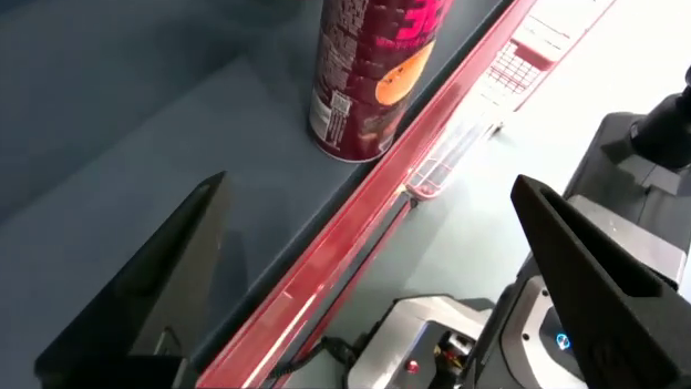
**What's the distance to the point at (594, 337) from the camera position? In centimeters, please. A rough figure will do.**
Approx. 9cm

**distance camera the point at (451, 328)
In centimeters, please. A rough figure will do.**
Approx. 99cm

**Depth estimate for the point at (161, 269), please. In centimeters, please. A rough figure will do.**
Approx. 8cm

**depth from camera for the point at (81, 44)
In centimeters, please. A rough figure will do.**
Approx. 28cm

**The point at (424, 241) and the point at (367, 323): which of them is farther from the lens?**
The point at (424, 241)

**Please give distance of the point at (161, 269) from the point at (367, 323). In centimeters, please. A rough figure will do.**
Approx. 109cm

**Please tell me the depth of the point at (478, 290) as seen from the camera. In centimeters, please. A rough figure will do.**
Approx. 125cm

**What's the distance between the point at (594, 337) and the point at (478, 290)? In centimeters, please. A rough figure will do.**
Approx. 127cm

